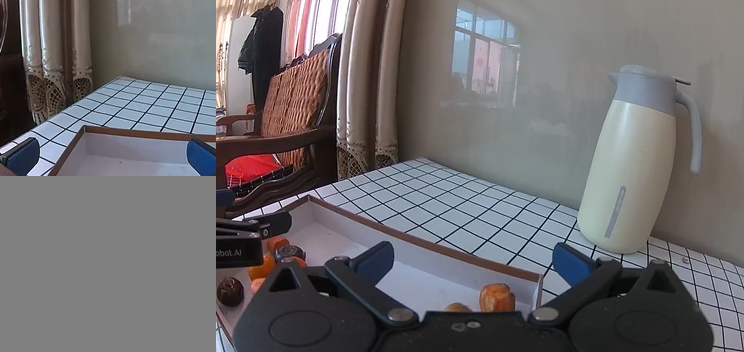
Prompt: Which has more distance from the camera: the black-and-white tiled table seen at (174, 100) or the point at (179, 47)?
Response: The point at (179, 47).

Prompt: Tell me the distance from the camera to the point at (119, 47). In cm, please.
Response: 63.1 cm.

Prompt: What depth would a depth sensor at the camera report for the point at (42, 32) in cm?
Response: 55.8 cm.

